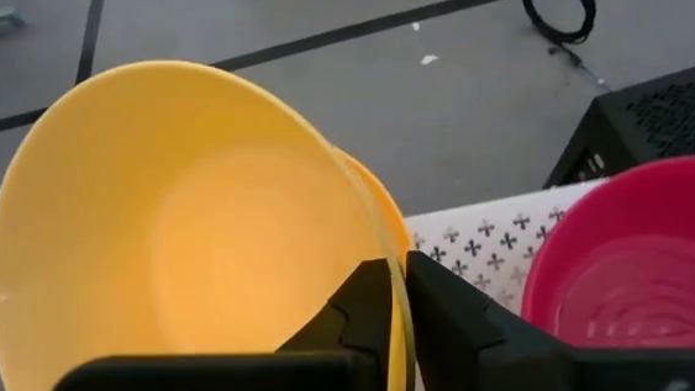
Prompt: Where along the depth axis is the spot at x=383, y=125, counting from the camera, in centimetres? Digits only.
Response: 131.8

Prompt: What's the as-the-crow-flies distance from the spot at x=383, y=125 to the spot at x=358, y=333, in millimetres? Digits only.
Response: 1285

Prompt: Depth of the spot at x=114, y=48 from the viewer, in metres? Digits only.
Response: 1.770

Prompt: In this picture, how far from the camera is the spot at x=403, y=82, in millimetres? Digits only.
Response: 1370

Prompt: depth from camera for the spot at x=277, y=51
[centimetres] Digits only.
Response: 155.8

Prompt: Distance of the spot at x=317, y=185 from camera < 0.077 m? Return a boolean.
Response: false

